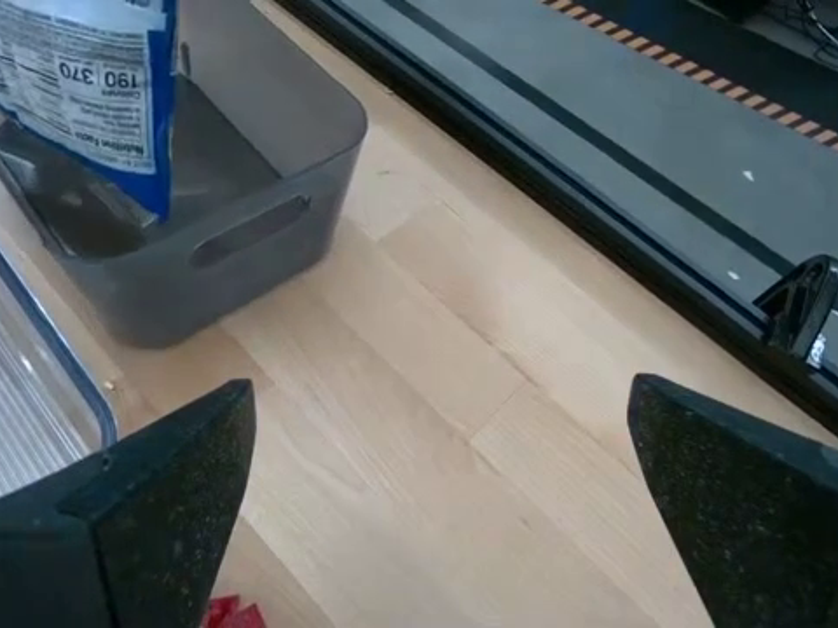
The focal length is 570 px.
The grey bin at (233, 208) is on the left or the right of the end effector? Left.
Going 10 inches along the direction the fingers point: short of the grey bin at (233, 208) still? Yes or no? no
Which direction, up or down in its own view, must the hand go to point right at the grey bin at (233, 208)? It's up.
